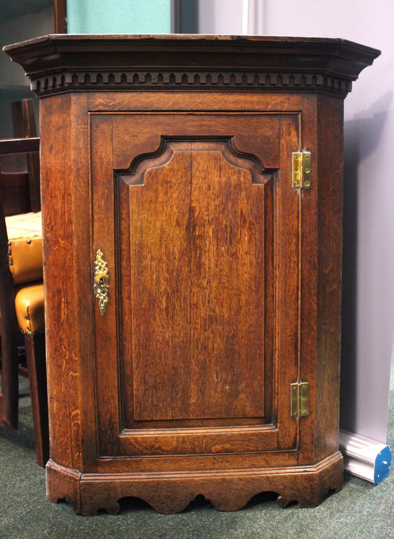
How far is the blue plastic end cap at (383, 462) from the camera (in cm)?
166.7
